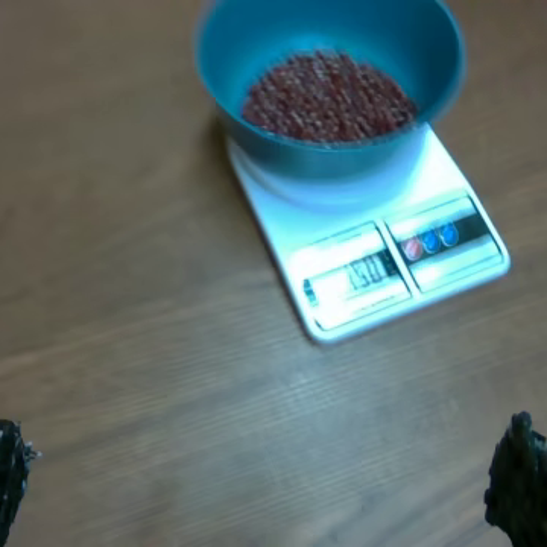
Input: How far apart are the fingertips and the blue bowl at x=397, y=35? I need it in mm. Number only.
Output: 348
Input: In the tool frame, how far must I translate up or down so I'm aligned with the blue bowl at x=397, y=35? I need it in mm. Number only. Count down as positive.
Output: -71
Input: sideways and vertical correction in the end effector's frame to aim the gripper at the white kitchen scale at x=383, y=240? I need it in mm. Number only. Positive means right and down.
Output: 82, 57
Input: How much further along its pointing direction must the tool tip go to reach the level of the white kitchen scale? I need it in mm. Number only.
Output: 247
